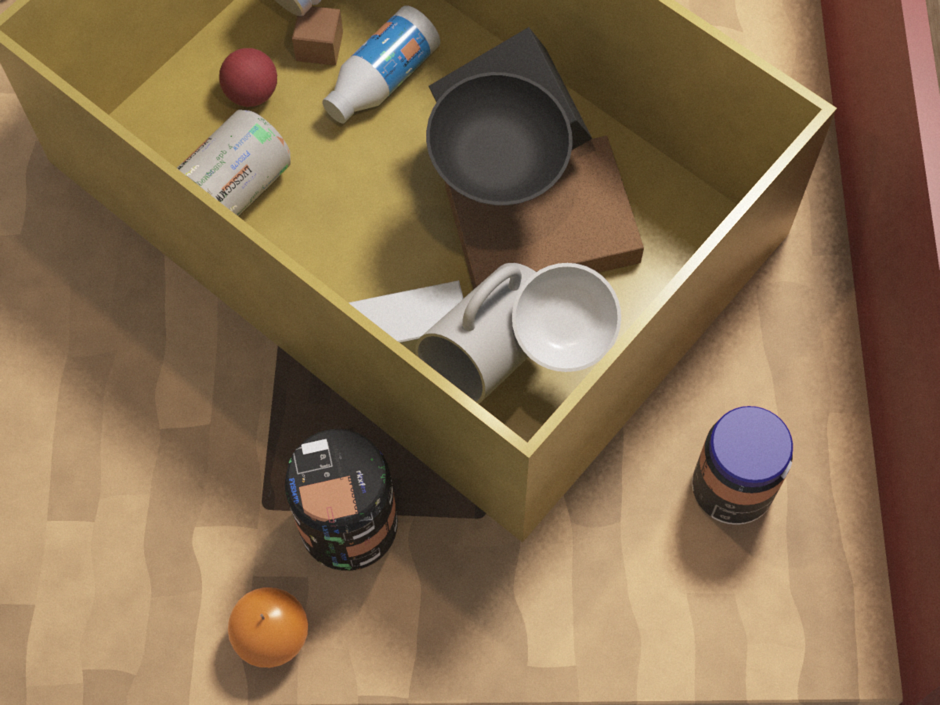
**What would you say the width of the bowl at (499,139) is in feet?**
0.4

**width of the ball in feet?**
0.2

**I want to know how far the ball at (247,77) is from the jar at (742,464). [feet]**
2.0

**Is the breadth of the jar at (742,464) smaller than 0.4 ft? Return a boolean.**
true

